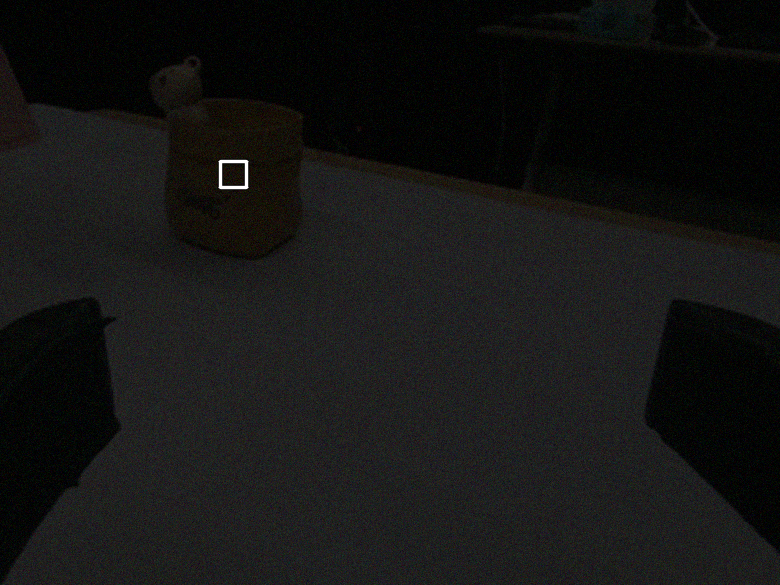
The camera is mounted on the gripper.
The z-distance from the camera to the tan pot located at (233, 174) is 30cm.
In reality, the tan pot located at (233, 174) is 8cm wide.
